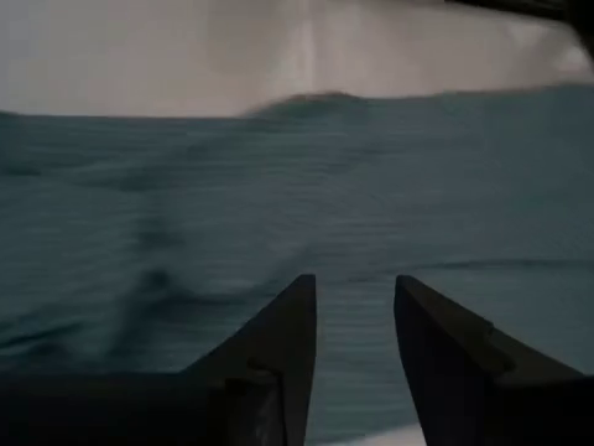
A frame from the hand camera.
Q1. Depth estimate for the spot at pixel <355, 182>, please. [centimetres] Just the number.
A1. 29.3

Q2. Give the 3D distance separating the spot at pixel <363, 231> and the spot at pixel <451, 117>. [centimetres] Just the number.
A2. 15.0

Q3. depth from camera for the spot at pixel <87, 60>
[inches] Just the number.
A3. 11.8

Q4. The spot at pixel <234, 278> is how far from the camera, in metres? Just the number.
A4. 0.247

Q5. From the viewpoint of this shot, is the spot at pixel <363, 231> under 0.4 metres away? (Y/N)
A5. Y

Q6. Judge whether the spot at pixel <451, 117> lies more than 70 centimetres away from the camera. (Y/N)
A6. N

